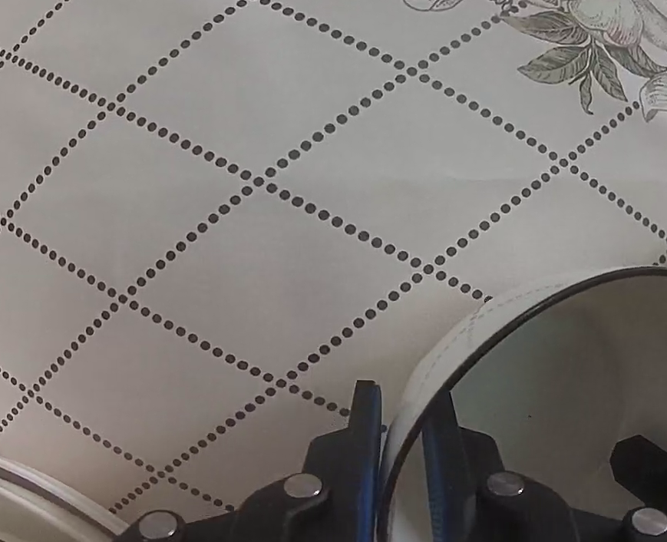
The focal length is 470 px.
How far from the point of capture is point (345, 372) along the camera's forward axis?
15.5cm

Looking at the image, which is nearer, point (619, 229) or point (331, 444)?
point (331, 444)

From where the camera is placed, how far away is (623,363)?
0.445 feet

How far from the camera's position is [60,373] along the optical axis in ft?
0.506

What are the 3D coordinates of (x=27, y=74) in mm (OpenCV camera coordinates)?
(-122, -74, 143)

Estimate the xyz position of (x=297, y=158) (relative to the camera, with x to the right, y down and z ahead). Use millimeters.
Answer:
(-12, -36, 148)

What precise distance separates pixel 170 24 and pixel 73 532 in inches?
6.75

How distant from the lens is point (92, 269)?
0.151m

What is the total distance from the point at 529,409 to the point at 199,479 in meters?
0.121

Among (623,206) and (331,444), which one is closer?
(331,444)

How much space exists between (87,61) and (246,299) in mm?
106

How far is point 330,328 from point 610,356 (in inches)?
3.76

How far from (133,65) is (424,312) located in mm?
133

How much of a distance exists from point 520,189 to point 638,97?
6.7cm

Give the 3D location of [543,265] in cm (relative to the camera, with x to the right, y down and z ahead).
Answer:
(7.2, -0.2, 15.2)

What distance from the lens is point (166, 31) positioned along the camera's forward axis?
14.3 cm

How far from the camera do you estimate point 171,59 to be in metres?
0.144

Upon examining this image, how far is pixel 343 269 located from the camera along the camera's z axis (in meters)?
0.151

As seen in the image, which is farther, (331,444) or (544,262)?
(544,262)

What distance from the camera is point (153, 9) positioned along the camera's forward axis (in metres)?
0.142

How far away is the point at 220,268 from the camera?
0.151m
